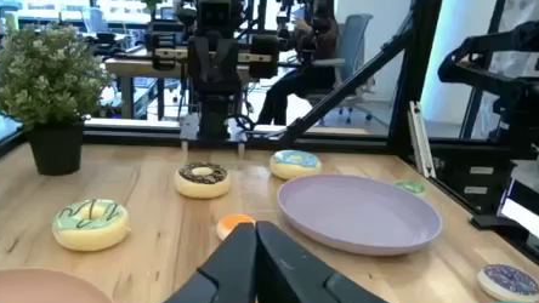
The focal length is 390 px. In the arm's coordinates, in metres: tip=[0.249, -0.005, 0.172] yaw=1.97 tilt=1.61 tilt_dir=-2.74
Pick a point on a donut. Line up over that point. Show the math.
Donut: pixel (90, 228)
Spot straight below the gripper: below the image
Error right in the image ≈ -0.141 m
Error up in the image ≈ 0.271 m
Image right, in the arm's axes = (cos(yaw), sin(yaw)) = (cos(1.97), sin(1.97)) = (-0.389, 0.921)
Image up, in the arm's axes = (-sin(yaw), cos(yaw)) = (-0.921, -0.389)
Move = error right × image right + error up × image up = -0.141 × (-0.389, 0.921) + 0.271 × (-0.921, -0.389) = (-0.195, -0.235) m
New position = tip + move = (0.249, -0.005) + (-0.195, -0.235) = (0.054, -0.240) m
Length of the move = √((-0.195)² + (-0.235)²) = 0.305 m
Lined up to begin with (within 0.02 m)? 0.305 ≥ 0.02, so no
